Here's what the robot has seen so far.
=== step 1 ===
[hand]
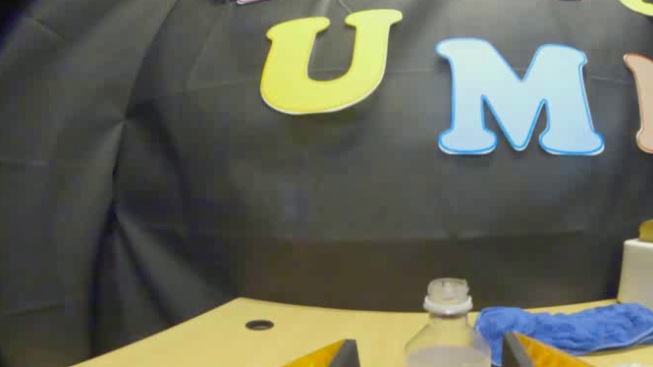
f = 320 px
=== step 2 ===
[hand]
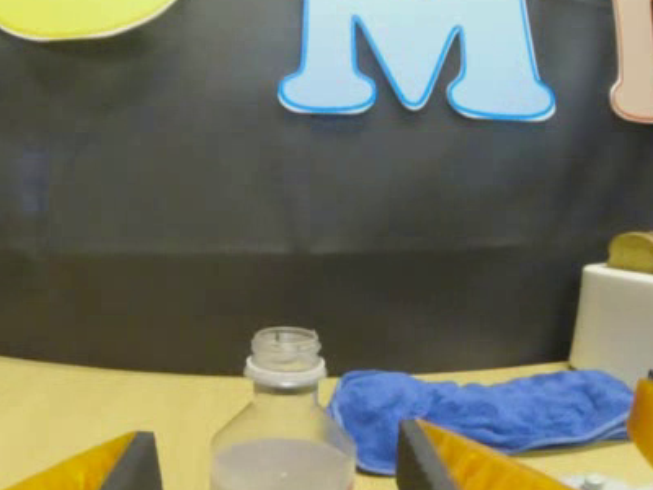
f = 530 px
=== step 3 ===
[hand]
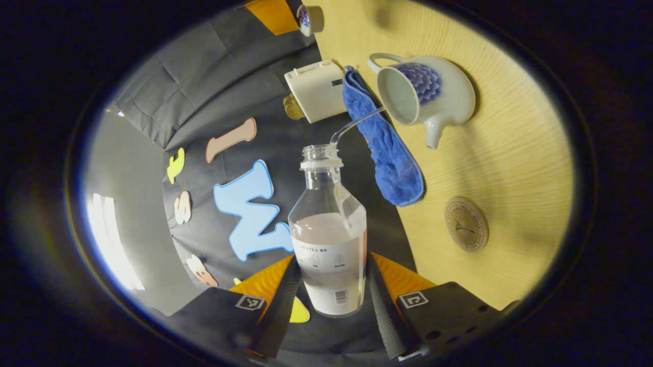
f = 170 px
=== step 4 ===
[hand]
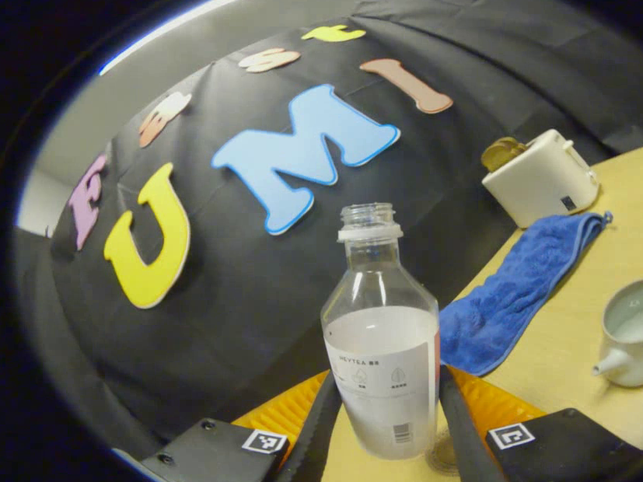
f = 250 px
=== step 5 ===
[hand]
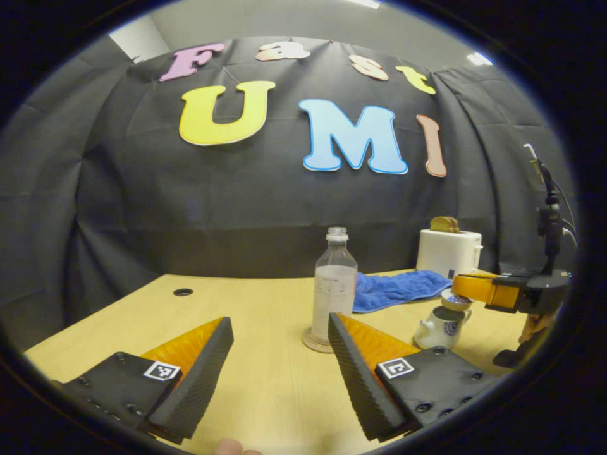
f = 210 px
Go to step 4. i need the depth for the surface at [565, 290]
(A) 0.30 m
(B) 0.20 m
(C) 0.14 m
B
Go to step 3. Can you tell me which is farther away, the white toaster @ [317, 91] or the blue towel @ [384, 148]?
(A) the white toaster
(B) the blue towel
A
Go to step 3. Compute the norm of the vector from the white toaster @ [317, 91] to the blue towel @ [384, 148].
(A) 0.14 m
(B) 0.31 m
B
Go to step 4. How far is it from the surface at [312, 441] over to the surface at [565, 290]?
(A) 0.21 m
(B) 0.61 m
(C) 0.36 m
C
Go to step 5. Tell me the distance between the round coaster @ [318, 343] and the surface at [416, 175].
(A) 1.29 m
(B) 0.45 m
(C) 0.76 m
C
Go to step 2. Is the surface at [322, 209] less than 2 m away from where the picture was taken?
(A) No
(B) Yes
B
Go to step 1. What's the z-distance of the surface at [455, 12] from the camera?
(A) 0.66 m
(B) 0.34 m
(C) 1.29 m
A
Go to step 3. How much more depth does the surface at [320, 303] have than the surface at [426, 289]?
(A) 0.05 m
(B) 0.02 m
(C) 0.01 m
A
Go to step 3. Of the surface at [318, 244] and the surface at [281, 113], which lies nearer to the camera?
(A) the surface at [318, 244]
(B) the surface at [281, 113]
A
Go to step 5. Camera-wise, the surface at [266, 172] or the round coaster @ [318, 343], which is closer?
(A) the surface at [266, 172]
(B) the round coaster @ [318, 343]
B
